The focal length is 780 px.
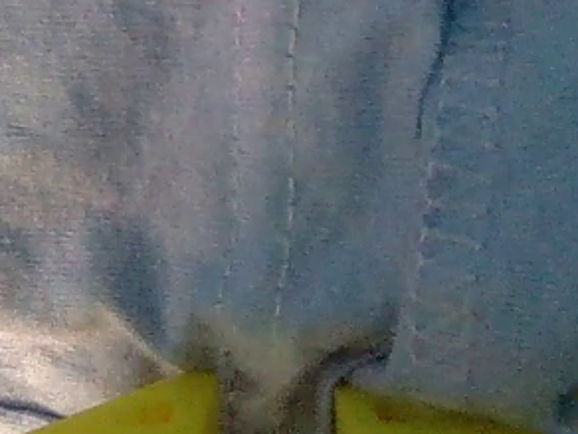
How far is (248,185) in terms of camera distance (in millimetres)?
89

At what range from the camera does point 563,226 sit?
0.245 ft

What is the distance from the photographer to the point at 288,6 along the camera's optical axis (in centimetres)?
8.4

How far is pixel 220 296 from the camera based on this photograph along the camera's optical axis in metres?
0.09

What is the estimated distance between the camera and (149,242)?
99 millimetres

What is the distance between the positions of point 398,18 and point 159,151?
3.5cm

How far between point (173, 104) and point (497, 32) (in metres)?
0.04

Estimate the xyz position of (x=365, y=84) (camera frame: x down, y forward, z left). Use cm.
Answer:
(-1.4, 8.2, -0.8)

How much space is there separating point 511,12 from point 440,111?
12 mm

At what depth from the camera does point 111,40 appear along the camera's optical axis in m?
0.10

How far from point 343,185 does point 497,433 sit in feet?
0.09

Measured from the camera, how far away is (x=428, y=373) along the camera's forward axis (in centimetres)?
7.8

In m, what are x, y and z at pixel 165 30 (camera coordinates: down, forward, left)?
(-0.023, 0.093, 0.015)

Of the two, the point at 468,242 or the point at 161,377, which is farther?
the point at 161,377

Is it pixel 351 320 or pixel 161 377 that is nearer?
pixel 351 320

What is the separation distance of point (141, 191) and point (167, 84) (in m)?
0.01

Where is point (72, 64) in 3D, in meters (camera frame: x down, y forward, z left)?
(-0.019, 0.096, 0.028)

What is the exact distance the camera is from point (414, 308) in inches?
3.07

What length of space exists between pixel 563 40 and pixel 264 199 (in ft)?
0.12

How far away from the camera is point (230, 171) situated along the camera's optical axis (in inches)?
3.55

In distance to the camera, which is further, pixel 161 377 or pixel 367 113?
pixel 161 377
